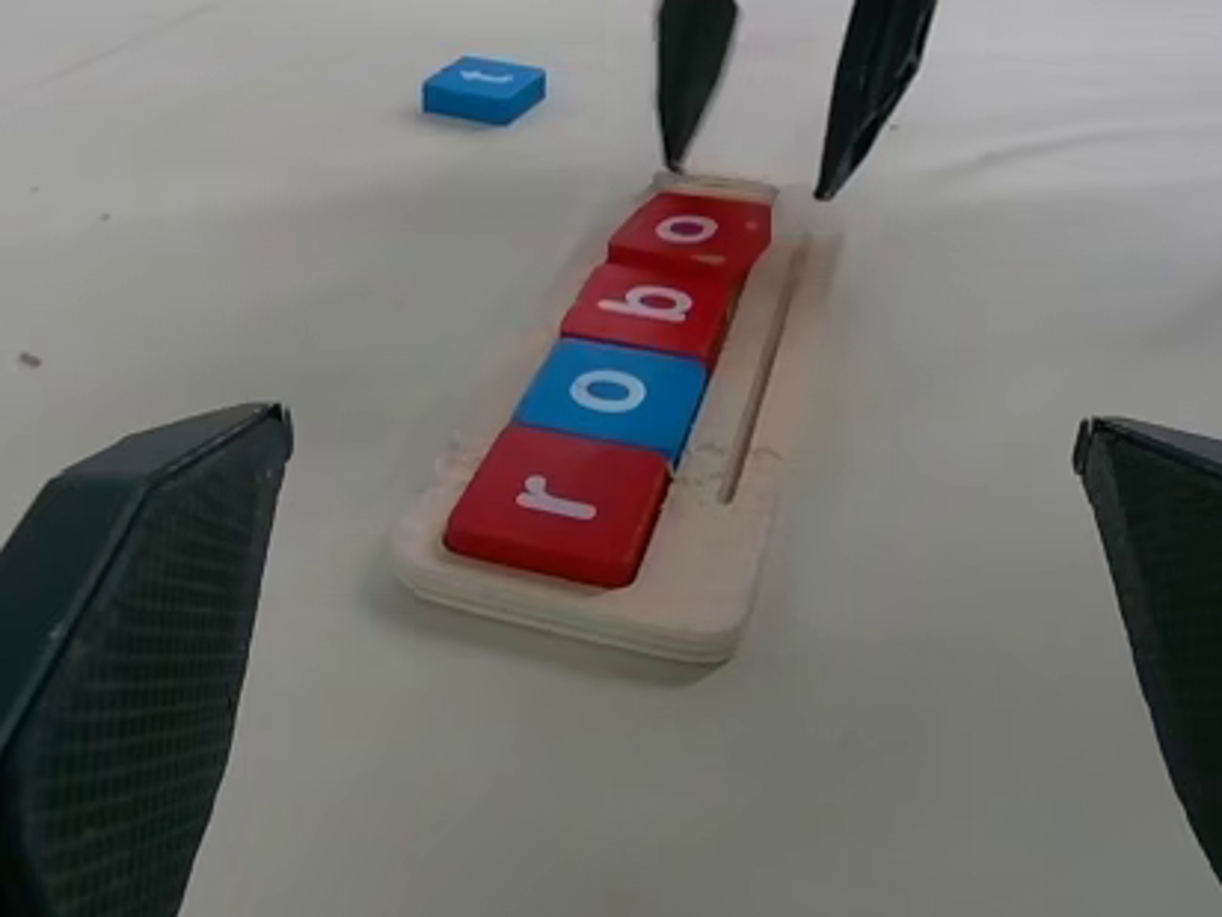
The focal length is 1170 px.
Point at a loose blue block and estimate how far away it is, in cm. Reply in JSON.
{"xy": [481, 87], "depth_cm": 37.3}
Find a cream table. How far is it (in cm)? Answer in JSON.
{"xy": [102, 256], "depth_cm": 29.4}
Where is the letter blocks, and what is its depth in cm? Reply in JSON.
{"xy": [618, 393], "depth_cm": 23.6}
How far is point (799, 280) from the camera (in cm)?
28.8
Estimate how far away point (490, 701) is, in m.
0.18
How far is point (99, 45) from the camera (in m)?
0.42
